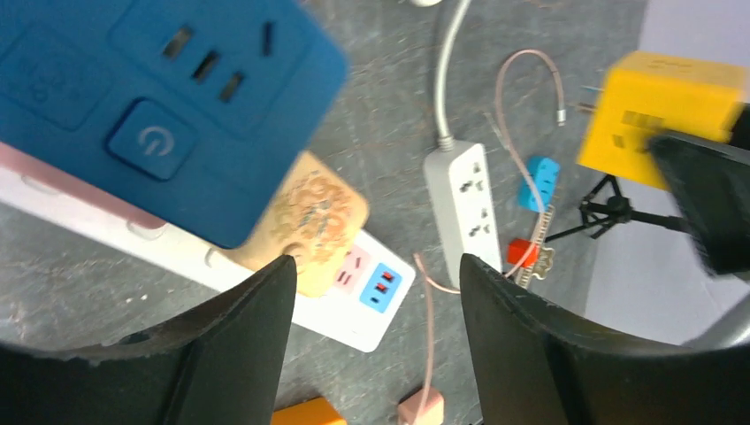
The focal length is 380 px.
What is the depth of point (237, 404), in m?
0.086
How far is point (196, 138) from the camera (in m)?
0.079
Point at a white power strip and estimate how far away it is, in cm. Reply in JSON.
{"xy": [456, 174], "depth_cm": 32.7}
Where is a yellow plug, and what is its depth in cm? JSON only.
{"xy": [668, 92], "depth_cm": 18.9}
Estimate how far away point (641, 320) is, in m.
0.694
